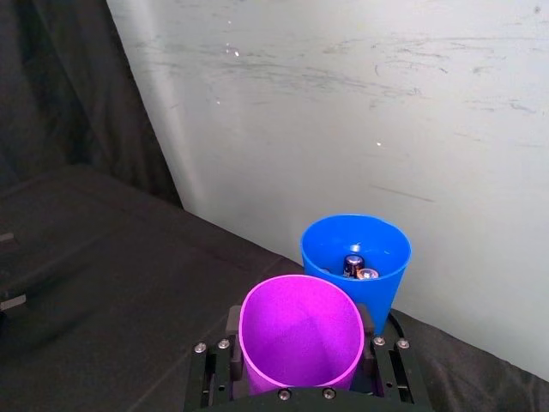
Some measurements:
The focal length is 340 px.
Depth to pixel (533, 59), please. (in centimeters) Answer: That's 41.8 cm.
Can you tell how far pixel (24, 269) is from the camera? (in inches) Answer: The camera is 18.8 in from pixel (24, 269).
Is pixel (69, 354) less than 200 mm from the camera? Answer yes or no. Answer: no
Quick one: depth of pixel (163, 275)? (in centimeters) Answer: I'd say 44.5 cm.
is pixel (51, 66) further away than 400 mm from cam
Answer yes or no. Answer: yes
